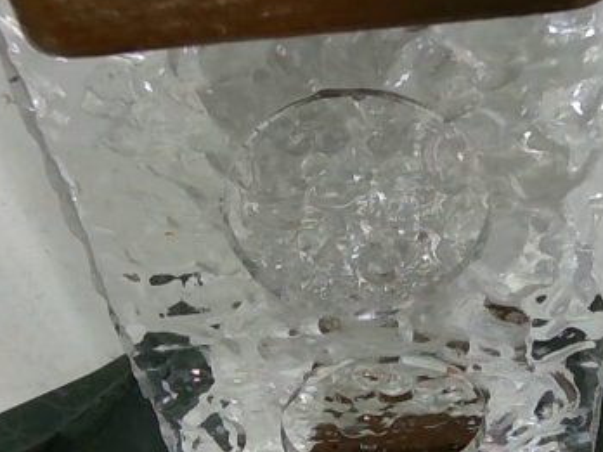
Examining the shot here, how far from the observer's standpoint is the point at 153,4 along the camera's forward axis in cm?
6.5

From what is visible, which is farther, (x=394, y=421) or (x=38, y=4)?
(x=394, y=421)

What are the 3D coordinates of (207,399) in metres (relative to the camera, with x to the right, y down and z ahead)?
(-0.014, 0.025, 0.102)

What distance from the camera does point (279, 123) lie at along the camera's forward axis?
77mm

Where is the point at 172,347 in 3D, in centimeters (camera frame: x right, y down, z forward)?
(-1.7, 1.7, 9.7)

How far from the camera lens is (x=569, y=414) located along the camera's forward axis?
100 millimetres

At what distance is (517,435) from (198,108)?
0.222 ft

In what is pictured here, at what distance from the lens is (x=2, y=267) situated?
0.20 meters

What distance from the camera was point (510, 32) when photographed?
70 millimetres

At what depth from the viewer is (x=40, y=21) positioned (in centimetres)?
6.7

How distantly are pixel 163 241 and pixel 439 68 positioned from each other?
39 mm

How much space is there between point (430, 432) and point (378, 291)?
2.8 centimetres

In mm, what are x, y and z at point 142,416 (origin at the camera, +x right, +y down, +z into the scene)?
(-24, 30, 109)

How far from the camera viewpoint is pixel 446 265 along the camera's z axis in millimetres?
85

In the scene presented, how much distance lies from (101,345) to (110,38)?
0.16 meters

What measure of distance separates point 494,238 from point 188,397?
0.166 feet

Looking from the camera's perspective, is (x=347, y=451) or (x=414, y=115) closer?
(x=414, y=115)

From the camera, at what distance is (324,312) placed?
0.09m

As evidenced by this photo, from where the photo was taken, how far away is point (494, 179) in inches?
3.11

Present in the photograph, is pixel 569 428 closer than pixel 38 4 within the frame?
No
